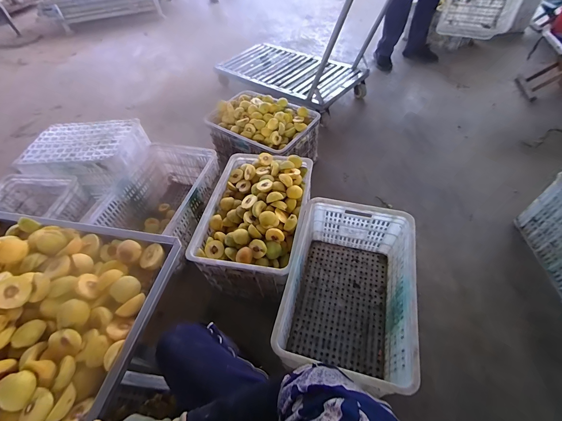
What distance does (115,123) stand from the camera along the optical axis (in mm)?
1314

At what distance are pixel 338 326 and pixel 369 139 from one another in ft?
3.795

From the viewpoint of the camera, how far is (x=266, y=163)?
1.067 metres

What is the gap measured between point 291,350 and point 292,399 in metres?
0.628

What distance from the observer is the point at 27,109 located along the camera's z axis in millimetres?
1872

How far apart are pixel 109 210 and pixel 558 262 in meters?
1.640

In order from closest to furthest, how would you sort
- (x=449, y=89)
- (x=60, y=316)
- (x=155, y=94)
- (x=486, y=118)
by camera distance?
1. (x=60, y=316)
2. (x=486, y=118)
3. (x=449, y=89)
4. (x=155, y=94)

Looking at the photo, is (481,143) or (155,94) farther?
(155,94)

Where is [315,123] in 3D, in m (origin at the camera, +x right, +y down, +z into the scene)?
(0.162, -0.405, 1.230)

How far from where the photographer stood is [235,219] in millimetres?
964

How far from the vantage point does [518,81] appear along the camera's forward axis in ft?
5.380

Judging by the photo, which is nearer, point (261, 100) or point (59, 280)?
point (59, 280)

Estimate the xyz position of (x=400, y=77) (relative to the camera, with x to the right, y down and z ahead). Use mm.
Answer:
(889, -995, 1968)

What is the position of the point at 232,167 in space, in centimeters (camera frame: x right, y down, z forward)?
(-20.2, -18.2, 111.3)

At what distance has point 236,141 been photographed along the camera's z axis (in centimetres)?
125.7

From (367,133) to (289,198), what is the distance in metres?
0.977

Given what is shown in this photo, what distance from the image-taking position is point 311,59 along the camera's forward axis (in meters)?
1.866

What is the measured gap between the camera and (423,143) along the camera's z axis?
1.537 m

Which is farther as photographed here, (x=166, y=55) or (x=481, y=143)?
(x=166, y=55)

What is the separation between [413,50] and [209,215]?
2055 millimetres

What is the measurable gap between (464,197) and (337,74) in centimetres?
105.2

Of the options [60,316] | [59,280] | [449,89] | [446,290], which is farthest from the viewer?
[449,89]

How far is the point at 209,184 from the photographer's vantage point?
116.1cm
